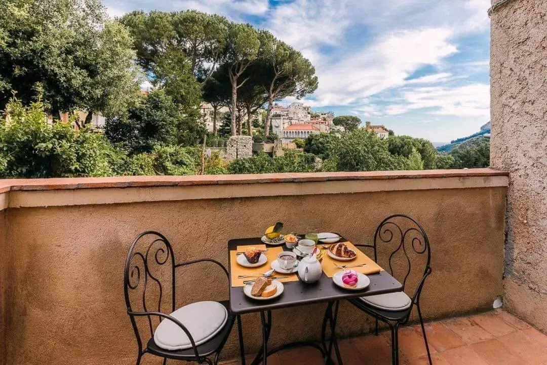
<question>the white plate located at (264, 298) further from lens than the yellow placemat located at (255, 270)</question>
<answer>No.</answer>
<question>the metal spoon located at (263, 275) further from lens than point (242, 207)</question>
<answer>No.</answer>
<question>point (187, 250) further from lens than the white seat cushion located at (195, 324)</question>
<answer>Yes.</answer>
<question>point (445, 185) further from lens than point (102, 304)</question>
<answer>Yes.</answer>
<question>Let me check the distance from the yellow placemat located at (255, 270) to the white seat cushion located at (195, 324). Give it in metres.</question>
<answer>0.42 meters.</answer>
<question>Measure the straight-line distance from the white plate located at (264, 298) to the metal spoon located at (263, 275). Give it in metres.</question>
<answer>0.20 meters.</answer>
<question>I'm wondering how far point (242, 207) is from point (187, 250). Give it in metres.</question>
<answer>0.44 meters.</answer>
